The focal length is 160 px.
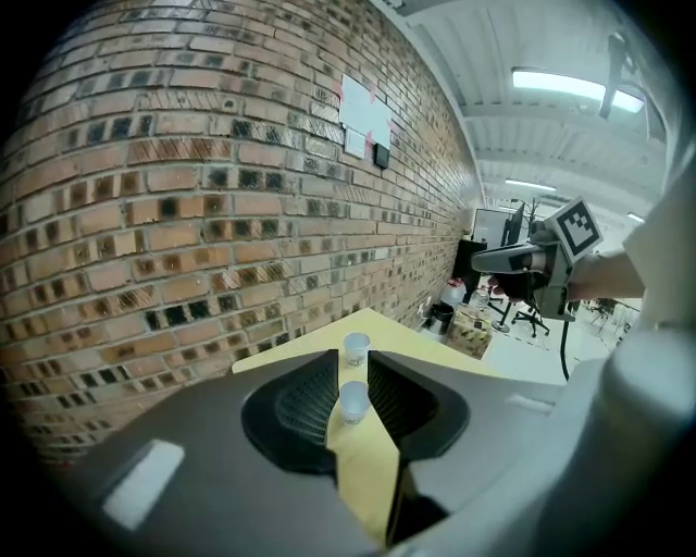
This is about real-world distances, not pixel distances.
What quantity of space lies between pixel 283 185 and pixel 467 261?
8.555 feet

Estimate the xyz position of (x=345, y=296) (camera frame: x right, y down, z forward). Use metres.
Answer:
(-0.021, 0.099, 0.674)

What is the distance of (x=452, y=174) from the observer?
135.0 cm

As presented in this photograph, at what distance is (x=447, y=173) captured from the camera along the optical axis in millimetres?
1227

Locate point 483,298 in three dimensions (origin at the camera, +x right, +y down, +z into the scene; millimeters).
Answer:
(1860, 365, 1916)

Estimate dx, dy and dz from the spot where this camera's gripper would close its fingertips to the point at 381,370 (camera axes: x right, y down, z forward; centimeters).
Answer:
(1.0, 0.4, -2.3)

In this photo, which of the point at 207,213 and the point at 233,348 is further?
the point at 233,348

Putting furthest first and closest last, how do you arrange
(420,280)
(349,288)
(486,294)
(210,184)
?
1. (486,294)
2. (420,280)
3. (349,288)
4. (210,184)

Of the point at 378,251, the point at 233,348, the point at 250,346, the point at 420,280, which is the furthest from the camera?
the point at 420,280

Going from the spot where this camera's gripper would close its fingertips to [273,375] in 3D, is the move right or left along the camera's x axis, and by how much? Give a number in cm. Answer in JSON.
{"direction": "left", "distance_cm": 4.5}

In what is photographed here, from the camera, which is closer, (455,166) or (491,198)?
(455,166)

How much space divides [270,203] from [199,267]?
22.7 cm

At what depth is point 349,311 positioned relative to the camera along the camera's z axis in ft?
2.38

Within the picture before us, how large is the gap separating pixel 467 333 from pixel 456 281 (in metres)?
0.89

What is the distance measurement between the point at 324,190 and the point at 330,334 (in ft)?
1.62

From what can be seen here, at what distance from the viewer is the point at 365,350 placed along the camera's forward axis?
417 mm

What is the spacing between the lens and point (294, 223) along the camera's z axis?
1.433ft

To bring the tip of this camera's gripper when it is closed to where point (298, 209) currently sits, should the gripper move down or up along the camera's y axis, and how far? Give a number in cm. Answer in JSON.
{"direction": "up", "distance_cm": 23.1}

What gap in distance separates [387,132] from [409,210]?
427 mm

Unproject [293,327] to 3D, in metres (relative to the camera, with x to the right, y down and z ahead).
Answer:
(-0.195, 0.189, 0.527)

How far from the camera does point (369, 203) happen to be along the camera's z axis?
62.7cm

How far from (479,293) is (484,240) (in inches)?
52.88

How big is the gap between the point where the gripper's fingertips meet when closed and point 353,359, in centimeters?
36.3

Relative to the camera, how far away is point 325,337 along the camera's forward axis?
1.854 ft

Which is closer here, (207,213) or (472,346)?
(207,213)

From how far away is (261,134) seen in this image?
0.30 meters

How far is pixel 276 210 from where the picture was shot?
392 mm
